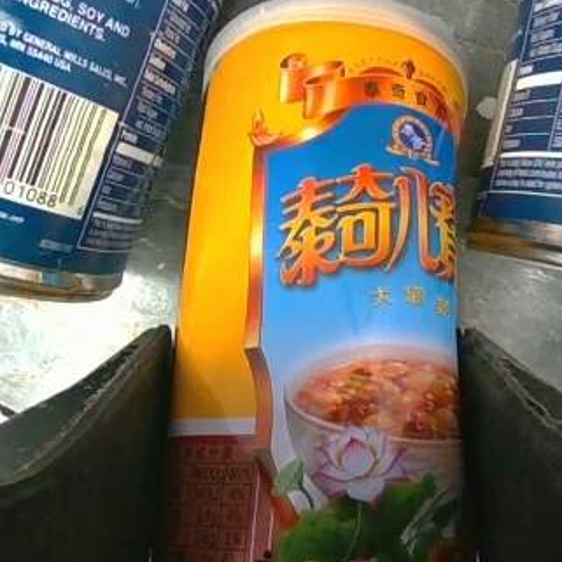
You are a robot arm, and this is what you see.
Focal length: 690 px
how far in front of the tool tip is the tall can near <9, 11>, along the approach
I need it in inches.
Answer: 1.6 in
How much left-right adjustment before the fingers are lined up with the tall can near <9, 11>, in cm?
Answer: 5.8 cm to the left
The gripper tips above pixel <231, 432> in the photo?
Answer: yes
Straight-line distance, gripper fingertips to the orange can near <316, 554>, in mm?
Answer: 51 mm
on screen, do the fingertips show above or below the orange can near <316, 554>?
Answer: above
